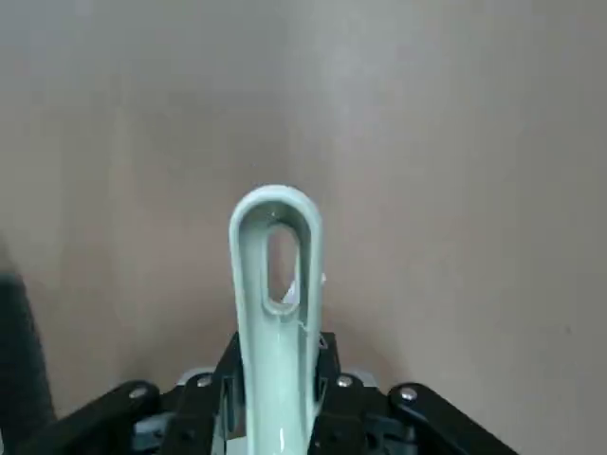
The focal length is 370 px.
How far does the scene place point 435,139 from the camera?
0.884 ft

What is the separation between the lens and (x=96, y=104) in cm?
26.8

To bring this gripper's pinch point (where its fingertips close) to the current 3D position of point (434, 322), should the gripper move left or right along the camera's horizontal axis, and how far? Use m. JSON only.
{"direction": "right", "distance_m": 0.105}

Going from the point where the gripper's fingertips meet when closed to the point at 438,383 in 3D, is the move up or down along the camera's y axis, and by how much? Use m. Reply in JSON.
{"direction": "down", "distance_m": 0.063}

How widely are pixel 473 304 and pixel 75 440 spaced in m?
0.260

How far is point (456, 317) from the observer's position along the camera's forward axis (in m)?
0.273

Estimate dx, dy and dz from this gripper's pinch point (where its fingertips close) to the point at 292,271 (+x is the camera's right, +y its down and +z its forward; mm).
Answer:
(-1, -22, 114)

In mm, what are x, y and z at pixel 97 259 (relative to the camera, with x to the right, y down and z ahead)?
(-154, 20, 271)

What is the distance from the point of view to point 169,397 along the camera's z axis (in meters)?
0.109

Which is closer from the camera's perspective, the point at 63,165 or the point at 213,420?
the point at 213,420

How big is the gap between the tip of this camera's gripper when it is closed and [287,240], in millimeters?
122

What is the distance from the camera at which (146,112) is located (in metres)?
0.268

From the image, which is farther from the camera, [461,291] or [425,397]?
[461,291]

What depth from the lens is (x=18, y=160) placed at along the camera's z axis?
0.268 meters

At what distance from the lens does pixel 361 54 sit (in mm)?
267

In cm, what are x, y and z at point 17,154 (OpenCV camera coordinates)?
(-21.2, -5.7, 26.8)

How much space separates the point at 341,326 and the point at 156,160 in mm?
183

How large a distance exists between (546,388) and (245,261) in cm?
27.2

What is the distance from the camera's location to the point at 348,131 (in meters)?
0.269

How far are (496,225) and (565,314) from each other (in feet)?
0.282

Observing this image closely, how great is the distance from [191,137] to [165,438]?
0.229 metres

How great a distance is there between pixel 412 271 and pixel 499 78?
15.6cm

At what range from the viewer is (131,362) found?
0.273 m

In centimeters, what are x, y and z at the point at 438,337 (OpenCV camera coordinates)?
(10.0, 7.9, 27.4)

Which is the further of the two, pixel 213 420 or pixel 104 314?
pixel 104 314
